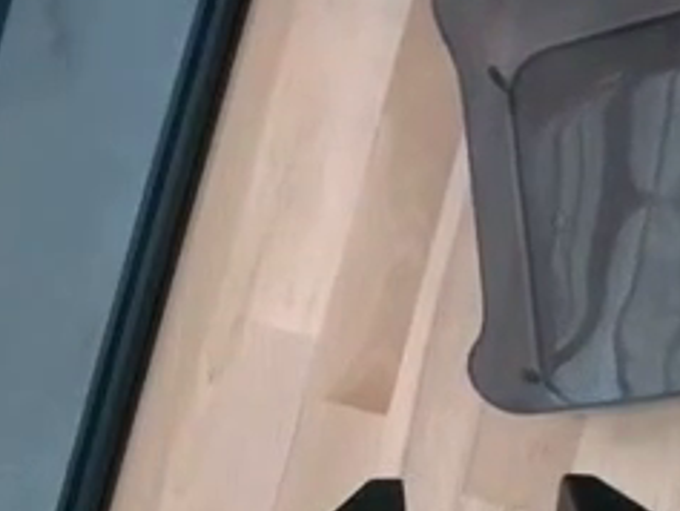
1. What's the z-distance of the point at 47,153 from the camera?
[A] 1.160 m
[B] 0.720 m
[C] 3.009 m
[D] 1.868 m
[D] 1.868 m
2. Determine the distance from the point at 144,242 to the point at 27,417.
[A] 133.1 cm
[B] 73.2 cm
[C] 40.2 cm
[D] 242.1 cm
[A] 133.1 cm
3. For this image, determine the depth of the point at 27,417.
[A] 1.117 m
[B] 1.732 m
[B] 1.732 m
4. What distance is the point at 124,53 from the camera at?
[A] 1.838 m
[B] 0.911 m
[A] 1.838 m
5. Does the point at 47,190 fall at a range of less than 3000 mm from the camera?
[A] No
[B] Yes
[B] Yes
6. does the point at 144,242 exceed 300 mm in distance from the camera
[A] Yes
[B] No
[A] Yes
